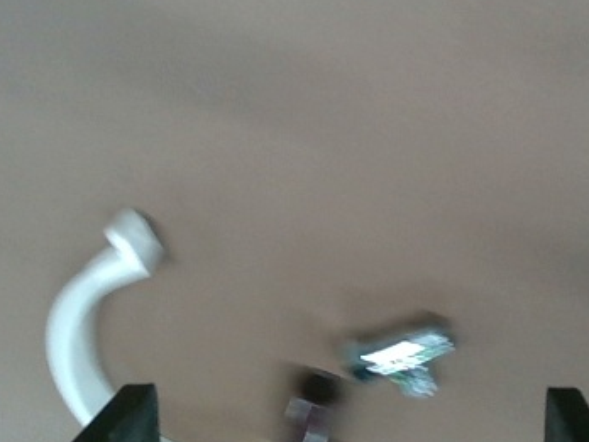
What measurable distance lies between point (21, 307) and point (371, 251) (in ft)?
0.754

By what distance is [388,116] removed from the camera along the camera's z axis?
12.91 inches

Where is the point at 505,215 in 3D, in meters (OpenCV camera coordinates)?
(0.110, -0.002, 0.332)

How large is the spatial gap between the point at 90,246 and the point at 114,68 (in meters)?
0.111

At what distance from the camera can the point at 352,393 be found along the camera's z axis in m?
0.405

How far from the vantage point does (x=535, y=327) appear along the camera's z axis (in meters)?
0.354

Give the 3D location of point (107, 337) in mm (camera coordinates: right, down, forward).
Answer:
(-115, 72, 437)

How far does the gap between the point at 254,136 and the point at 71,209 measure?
4.87 inches

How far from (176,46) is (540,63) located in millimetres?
183

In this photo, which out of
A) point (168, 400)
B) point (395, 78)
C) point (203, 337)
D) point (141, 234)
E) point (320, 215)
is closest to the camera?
point (395, 78)

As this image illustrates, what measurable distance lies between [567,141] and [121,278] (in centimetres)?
25.4

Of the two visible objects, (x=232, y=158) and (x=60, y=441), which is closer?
(x=232, y=158)

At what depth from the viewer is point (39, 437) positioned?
48.9 cm

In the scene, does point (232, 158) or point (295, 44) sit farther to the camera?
point (232, 158)

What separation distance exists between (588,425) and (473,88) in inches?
8.43

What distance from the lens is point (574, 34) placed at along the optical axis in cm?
28.7

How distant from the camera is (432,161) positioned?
0.332 meters

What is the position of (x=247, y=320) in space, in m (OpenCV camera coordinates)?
(-0.026, 0.059, 0.403)

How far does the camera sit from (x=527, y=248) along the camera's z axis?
1.104 feet

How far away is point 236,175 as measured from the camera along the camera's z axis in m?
0.365

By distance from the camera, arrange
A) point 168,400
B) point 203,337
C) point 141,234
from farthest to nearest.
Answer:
point 168,400
point 203,337
point 141,234

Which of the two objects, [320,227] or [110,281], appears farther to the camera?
[110,281]

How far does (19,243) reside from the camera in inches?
16.64
